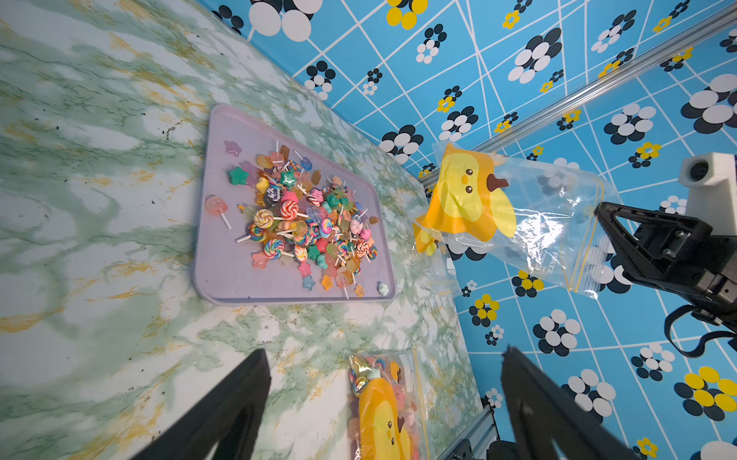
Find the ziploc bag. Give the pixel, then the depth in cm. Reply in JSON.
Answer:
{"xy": [530, 223], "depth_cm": 29.0}

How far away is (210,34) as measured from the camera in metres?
0.420

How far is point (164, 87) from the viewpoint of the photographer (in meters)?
0.325

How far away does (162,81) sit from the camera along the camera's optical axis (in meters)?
0.327

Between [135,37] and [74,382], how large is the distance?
355 millimetres

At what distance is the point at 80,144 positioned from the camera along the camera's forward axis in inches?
9.50

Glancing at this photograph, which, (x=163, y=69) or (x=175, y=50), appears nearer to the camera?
(x=163, y=69)

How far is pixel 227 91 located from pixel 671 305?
102.3 cm

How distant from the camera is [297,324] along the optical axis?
0.354 m

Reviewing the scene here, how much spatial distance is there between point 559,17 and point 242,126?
73.3 centimetres

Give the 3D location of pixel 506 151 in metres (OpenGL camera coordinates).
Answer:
(0.453, 0.217, -0.932)

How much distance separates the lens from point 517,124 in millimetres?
897

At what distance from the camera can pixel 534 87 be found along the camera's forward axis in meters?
0.770

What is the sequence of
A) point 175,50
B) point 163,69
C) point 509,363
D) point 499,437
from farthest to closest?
point 499,437
point 175,50
point 163,69
point 509,363

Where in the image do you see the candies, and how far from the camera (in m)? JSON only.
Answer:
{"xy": [302, 223], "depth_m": 0.371}

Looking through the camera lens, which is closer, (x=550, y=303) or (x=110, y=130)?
(x=110, y=130)

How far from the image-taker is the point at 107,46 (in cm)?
28.9

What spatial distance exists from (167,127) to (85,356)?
23.4cm

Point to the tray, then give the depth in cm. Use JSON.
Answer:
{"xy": [223, 275], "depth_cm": 29.8}

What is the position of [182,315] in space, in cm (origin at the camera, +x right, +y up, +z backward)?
(-19.8, -9.3, -25.6)
